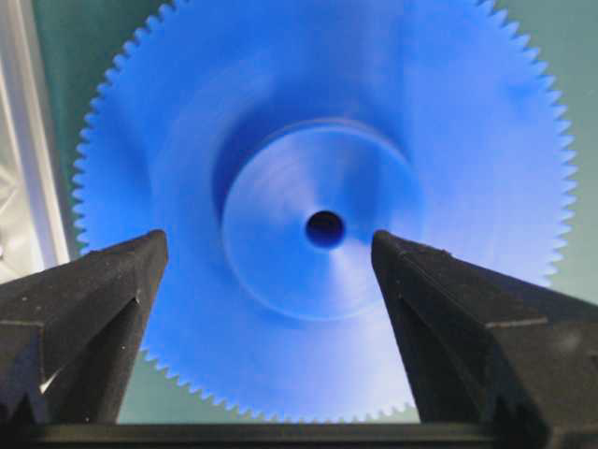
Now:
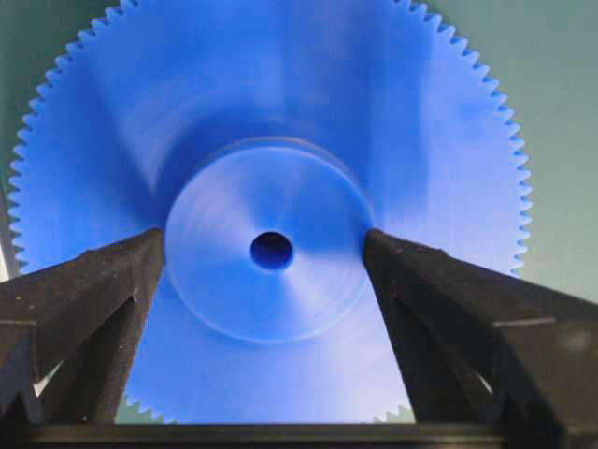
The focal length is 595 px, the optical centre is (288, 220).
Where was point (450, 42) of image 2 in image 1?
[501, 28]
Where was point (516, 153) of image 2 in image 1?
[560, 135]
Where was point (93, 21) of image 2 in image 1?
[160, 7]
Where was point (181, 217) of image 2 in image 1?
[240, 196]
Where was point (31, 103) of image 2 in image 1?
[98, 86]
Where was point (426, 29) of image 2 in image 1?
[478, 15]
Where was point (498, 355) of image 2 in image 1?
on the gripper
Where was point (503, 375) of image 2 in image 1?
on the gripper
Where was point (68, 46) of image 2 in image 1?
[135, 31]
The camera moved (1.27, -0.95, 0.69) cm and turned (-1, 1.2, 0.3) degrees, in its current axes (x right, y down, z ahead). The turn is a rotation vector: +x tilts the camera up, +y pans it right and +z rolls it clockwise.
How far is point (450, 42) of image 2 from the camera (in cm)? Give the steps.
In image 1: (501, 28)
Lens distortion: small
Without the rotation = (501, 28) rotated by (1, -1.2, -0.3) degrees = (487, 17)
Shift in x = 487 - 450 = 37 px
Pixels from centre = 487 - 288 = 199 px
Depth = (focal length · move right - pixels from centre · move ahead) / shift = (595 · 1.27 - 199 · 0.69) / 37 = (755.65 - 137.31) / 37 = 618.34 / 37 = 16.7 cm
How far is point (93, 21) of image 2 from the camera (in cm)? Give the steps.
In image 1: (160, 7)
Lens distortion: small
Without the rotation = (160, 7) rotated by (1, -1.2, -0.3) degrees = (145, -5)
Shift in x = 145 - 93 = 52 px
Pixels from centre = 145 - 288 = -143 px
Depth = (focal length · move right - pixels from centre · move ahead) / shift = (595 · 1.27 - (-143) · 0.69) / 52 = (755.65 - (-98.67)) / 52 = 854.32 / 52 = 16.4 cm
